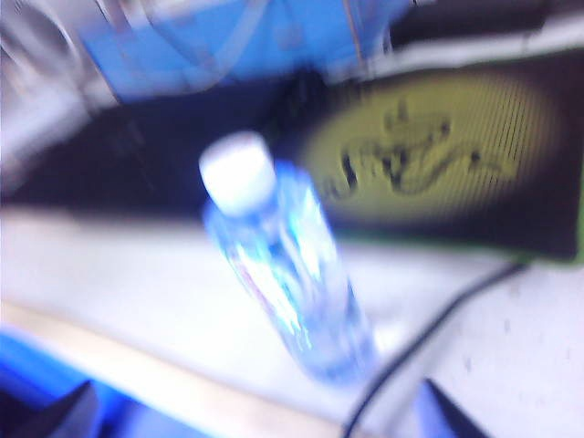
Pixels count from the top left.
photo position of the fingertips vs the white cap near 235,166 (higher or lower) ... Lower.
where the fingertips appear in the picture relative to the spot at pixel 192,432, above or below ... Above.
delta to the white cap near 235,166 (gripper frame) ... 0.02 metres to the left, 0.01 metres up, 0.10 metres forward.
